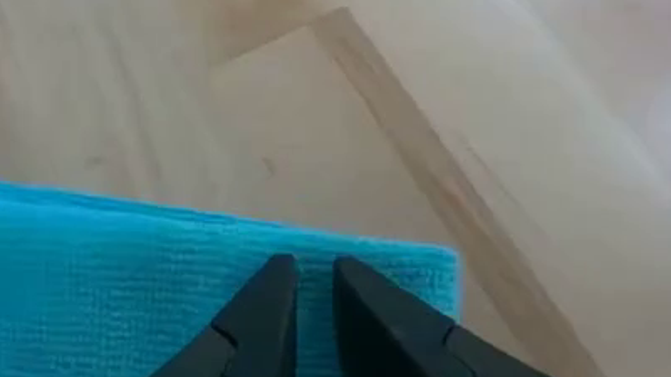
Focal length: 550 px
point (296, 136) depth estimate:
13.7 centimeters.
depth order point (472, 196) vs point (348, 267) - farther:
Point (472, 196).
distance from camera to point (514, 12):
15.6 centimeters.
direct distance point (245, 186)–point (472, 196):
5.5 centimeters.
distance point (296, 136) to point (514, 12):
7.1 centimeters.
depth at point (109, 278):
11.2 centimeters.
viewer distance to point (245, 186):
13.2 centimeters.
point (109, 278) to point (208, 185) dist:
3.3 centimeters.
